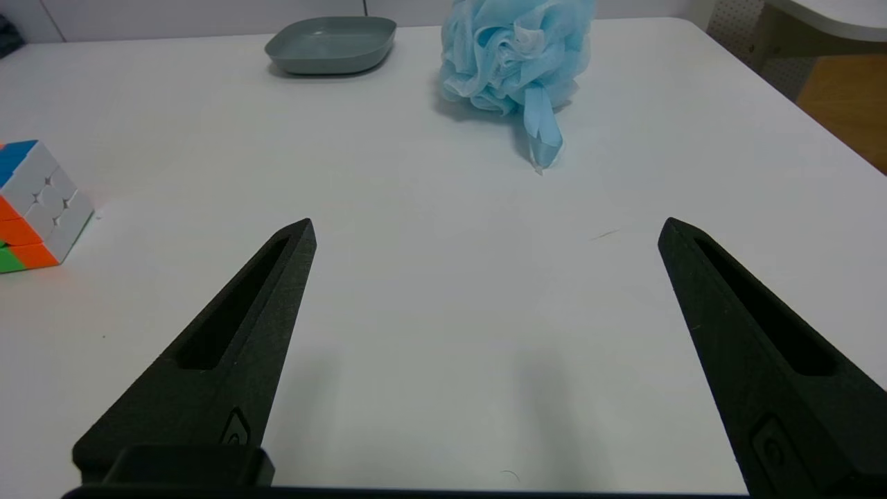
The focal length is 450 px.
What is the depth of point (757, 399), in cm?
7.7
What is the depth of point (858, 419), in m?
0.06
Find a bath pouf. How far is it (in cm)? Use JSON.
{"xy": [515, 52], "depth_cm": 32.9}
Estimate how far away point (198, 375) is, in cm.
7.0
